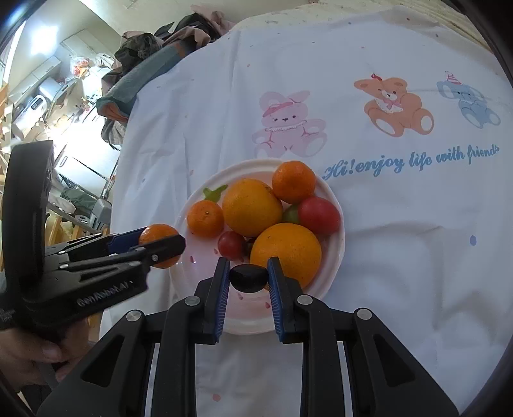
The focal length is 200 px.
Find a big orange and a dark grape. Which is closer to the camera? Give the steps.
Big orange: at (285, 253), depth ≈ 14.5 cm
Dark grape: at (249, 278), depth ≈ 11.0 cm
Comparison: 11.0 < 14.5
Closer to the camera: dark grape
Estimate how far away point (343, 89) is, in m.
0.23
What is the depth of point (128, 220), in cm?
32.0
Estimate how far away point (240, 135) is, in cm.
29.5
